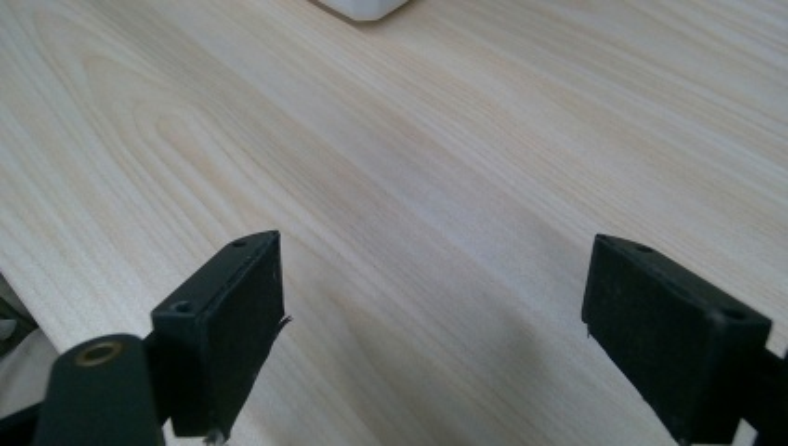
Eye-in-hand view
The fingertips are 0.019 meters off the table.
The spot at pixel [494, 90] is 0.000 meters above the table.
